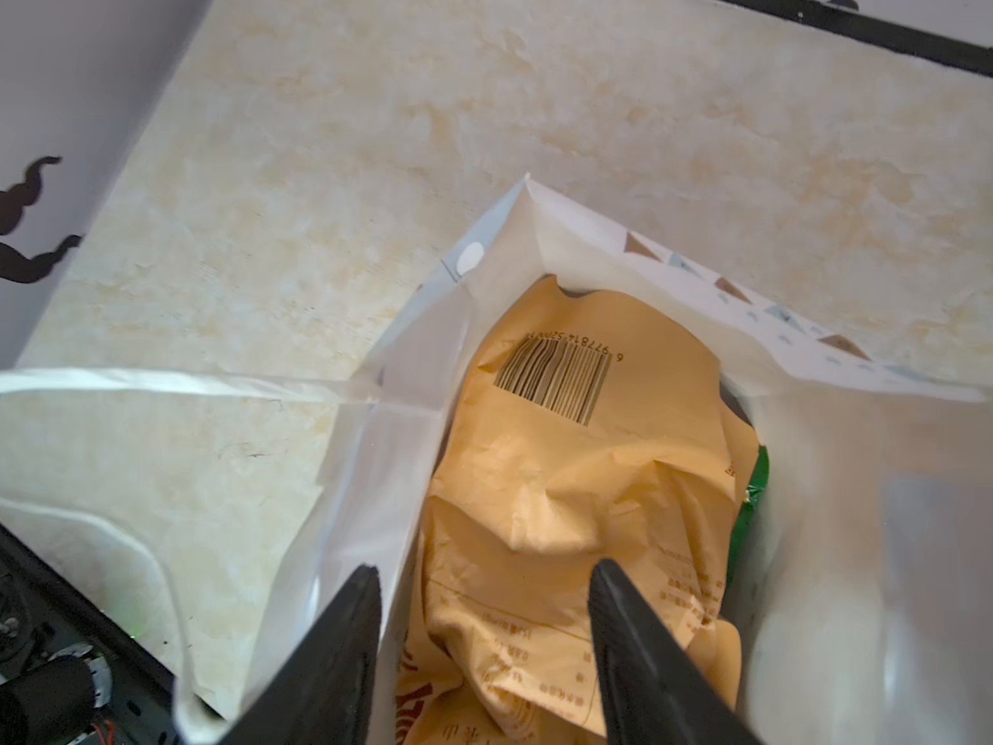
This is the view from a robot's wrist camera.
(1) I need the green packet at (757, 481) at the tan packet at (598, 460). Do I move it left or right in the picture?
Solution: Left
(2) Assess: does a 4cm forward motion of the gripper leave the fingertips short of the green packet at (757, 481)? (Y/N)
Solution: Y
